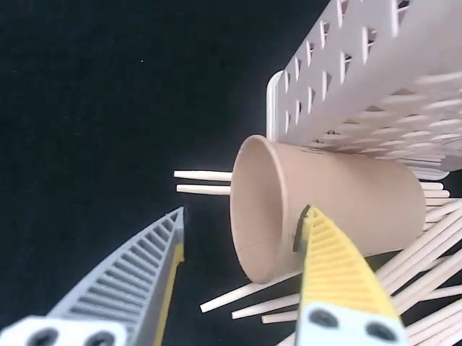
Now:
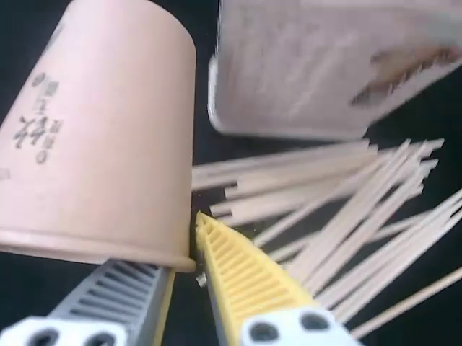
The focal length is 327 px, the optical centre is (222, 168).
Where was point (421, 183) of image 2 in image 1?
out of view
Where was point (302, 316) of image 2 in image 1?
on the gripper
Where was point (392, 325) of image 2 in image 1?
out of view
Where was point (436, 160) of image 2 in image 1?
out of view
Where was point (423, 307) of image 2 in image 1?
out of view
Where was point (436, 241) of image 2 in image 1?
out of view
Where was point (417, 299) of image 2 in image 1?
out of view
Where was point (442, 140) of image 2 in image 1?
out of view
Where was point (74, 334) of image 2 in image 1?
on the gripper
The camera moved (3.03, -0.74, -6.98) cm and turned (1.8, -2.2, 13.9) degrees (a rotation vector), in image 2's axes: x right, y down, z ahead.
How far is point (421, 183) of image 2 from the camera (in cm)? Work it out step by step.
Match in image 1: out of view, so can't triangulate
Depth ≈ 29.9 cm
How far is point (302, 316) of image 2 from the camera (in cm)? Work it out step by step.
Match in image 1: it moves with the camera, so can't triangulate
Depth ≈ 7.8 cm
